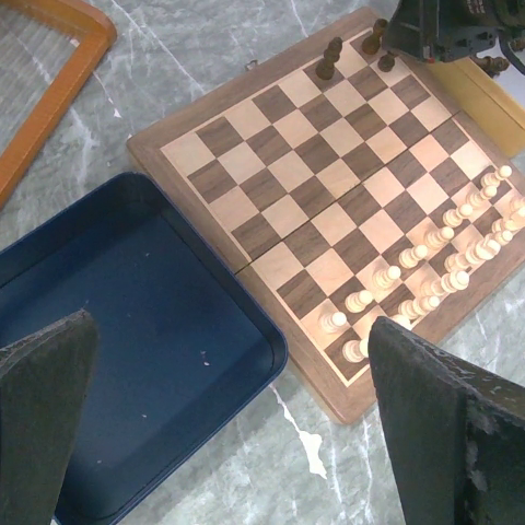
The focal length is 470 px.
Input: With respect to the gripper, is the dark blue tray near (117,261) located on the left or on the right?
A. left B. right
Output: A.
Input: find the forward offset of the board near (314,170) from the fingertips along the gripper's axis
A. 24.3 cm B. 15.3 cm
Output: A.
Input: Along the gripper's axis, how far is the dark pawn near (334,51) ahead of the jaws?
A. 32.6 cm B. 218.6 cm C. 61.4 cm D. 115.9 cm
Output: A.
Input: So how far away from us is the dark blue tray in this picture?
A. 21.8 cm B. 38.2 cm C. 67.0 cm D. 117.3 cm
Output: B.
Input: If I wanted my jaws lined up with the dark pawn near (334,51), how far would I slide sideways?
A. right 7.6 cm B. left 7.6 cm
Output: A.
